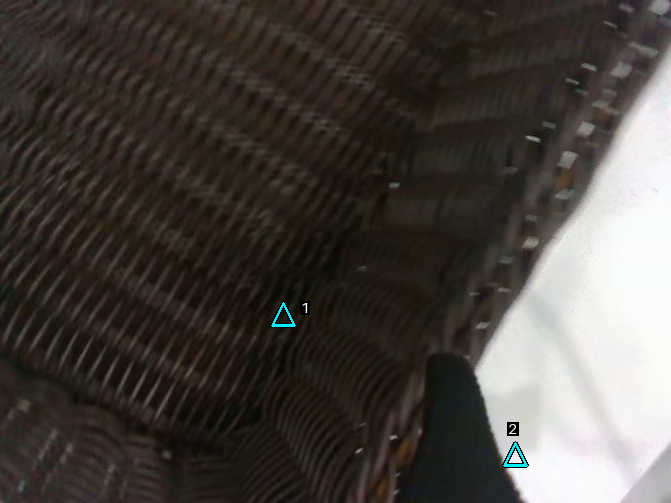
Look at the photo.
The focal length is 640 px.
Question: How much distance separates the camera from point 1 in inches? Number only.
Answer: 10.0

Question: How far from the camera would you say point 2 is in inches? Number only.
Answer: 11.6

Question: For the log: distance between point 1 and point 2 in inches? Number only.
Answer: 5.0

